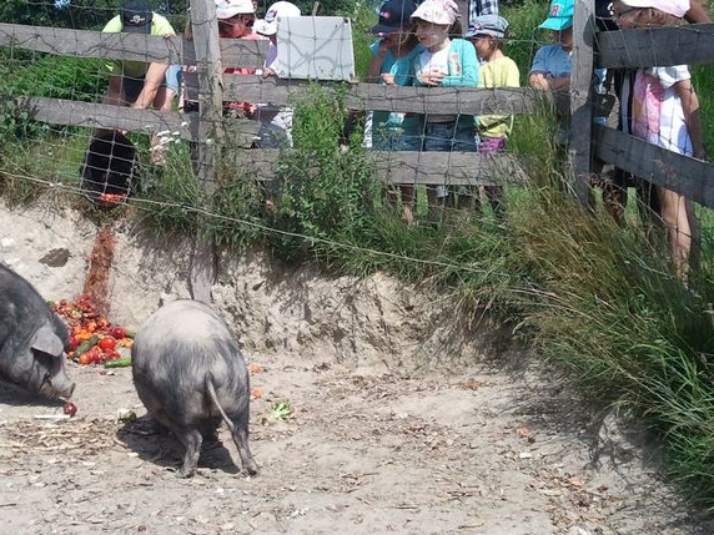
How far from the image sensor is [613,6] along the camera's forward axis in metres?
6.01

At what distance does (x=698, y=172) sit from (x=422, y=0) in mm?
2738

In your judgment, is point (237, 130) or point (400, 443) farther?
point (237, 130)

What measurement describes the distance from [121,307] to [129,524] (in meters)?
3.29

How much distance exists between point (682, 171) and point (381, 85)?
2317 millimetres

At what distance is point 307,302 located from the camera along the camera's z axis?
23.2ft

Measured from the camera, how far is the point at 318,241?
271 inches

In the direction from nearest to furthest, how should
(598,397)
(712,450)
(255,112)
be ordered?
(712,450) → (598,397) → (255,112)

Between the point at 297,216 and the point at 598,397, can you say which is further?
the point at 297,216

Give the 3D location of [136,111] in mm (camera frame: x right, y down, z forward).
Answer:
(-1520, -1078, 7578)

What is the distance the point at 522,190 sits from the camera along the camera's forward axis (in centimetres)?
626

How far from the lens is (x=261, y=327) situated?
7.27 meters

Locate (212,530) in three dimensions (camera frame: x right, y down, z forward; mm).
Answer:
(-602, 1097, 4648)

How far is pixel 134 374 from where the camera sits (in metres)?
5.58

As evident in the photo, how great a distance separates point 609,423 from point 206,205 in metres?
3.31

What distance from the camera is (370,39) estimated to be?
11302mm

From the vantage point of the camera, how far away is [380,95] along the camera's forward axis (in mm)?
6784

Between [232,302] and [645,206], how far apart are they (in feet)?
9.72

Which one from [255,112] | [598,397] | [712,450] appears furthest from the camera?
[255,112]

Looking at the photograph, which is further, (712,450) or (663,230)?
(663,230)

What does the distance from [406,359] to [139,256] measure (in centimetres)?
223

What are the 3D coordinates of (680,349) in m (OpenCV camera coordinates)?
(1.30, 0.33, 4.66)

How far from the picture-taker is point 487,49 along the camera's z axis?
732 cm
